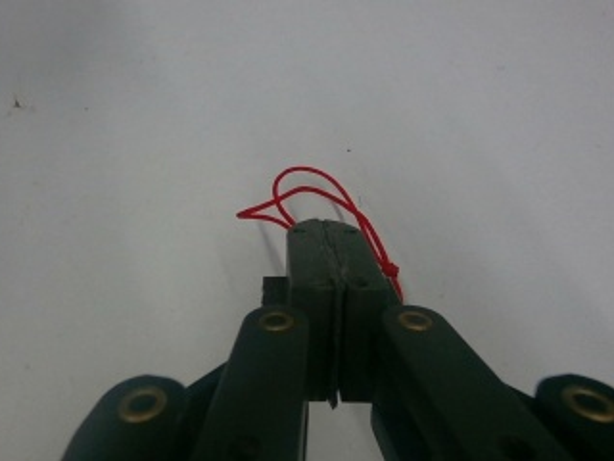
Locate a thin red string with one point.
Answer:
(306, 189)

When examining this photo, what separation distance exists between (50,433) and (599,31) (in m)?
0.246

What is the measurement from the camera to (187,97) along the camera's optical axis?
0.160 metres

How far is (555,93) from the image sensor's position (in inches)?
6.47

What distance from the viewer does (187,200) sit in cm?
14.1

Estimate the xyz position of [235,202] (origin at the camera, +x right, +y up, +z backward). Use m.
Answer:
(-0.025, 0.009, -0.141)

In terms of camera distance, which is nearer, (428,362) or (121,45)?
(428,362)

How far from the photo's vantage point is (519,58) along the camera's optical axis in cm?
17.2

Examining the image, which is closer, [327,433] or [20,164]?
[327,433]

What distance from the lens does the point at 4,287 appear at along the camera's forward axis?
0.127m

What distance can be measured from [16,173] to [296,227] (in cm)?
10.9

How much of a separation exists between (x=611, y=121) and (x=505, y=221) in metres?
0.062

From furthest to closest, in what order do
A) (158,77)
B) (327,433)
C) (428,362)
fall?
(158,77) > (327,433) > (428,362)

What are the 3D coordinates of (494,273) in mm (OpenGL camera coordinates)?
(58, -13, -133)

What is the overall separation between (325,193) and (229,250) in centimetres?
3.8

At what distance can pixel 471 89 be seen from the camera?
16.4 centimetres

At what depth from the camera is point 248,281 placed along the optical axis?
13.0 centimetres

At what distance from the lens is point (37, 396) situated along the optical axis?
0.374ft
